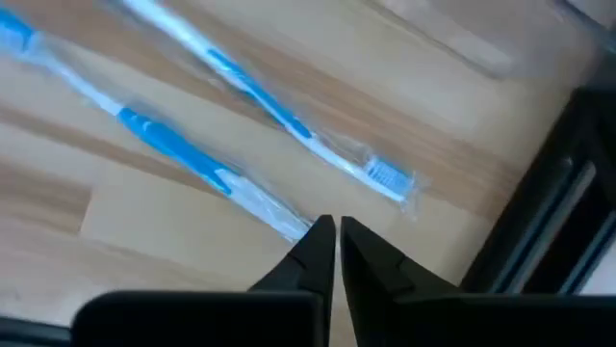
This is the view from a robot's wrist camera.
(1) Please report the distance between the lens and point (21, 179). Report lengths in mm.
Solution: 141 mm
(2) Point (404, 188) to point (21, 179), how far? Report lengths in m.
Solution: 0.191 m
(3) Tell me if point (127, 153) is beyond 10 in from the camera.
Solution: nope
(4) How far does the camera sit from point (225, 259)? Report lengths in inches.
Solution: 6.8 in
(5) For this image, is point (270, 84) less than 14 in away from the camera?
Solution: yep
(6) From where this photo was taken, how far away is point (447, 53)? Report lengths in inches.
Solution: 6.5 in
